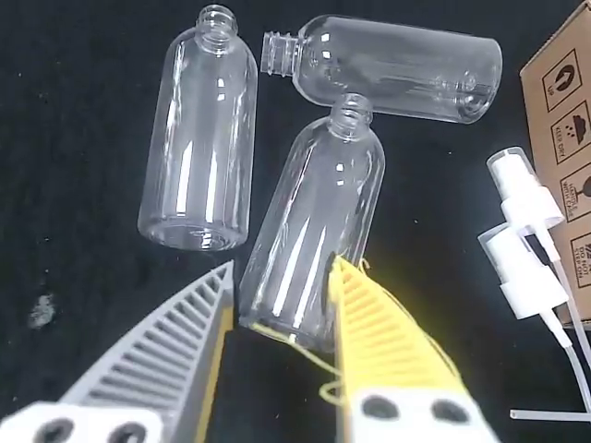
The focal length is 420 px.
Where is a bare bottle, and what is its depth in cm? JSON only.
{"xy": [319, 204], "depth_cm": 17.0}
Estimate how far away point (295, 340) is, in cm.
15.4
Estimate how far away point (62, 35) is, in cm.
21.6
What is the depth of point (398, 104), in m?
0.206
